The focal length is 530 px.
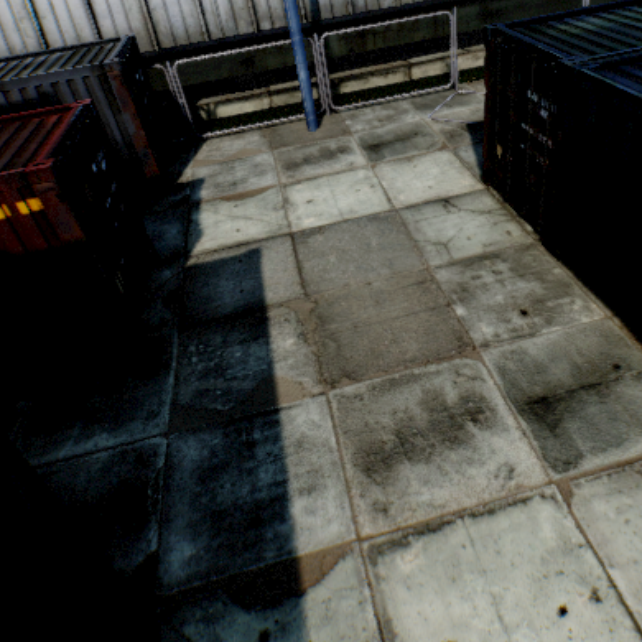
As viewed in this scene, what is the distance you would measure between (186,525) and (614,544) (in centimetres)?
421

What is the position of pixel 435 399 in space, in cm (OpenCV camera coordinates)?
(142, 91, 658)

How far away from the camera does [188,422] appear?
702 centimetres

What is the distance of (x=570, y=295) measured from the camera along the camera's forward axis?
293 inches

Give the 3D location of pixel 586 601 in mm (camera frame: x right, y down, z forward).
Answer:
(2301, 2364, 4805)

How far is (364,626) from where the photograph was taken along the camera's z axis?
16.5 ft

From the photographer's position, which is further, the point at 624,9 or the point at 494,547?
the point at 624,9

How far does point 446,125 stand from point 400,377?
8.06 m

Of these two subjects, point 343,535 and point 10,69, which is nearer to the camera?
point 343,535

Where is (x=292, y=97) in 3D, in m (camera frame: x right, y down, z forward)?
(-0.86, -6.76, 15.15)

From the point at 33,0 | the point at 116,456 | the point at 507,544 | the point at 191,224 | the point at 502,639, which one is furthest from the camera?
the point at 33,0

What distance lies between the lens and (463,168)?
1065 centimetres

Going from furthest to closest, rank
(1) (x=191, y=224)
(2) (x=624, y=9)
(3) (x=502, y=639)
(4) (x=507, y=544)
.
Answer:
(1) (x=191, y=224)
(2) (x=624, y=9)
(4) (x=507, y=544)
(3) (x=502, y=639)

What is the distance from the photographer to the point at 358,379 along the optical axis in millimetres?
7024

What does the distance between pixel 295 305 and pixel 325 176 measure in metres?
4.24

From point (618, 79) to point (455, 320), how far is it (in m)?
3.74

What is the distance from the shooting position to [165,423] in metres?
7.07

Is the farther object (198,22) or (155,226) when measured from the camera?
(198,22)

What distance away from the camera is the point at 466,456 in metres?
5.97

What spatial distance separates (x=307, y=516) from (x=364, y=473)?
0.74 meters

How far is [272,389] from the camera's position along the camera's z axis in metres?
7.16

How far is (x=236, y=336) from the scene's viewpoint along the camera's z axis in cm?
803

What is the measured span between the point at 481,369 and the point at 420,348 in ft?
2.83
